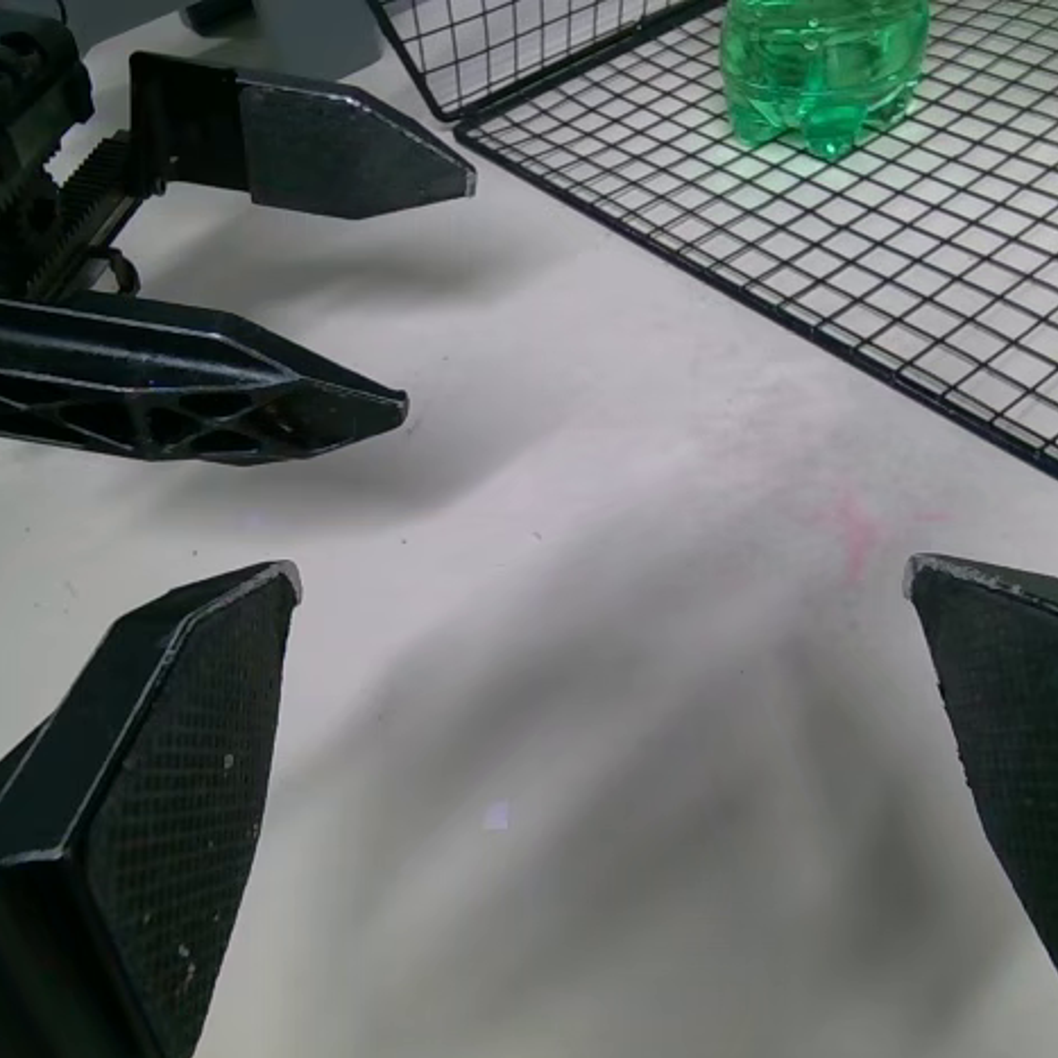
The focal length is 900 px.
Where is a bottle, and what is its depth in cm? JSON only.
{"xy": [821, 69], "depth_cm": 26.3}
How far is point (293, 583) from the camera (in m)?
0.10
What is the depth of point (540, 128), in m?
0.32
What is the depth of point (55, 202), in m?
0.17
